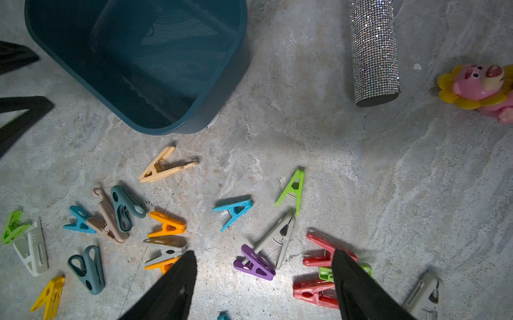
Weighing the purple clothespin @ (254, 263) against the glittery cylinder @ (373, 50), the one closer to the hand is the purple clothespin.
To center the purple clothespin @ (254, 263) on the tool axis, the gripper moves 6 mm to the left and 102 mm down.
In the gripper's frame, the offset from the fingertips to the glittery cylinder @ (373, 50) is 111 mm to the right, 98 mm up and 141 mm forward.
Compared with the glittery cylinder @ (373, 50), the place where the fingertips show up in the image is lower.
